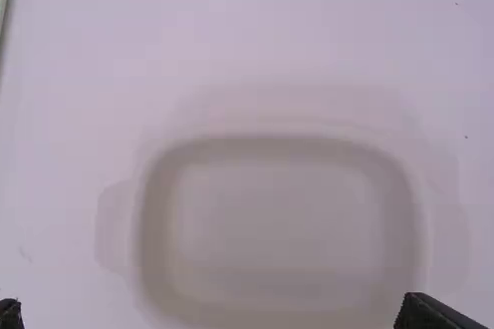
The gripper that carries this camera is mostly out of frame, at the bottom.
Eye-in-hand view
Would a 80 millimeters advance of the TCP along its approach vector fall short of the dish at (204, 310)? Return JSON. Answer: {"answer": true}
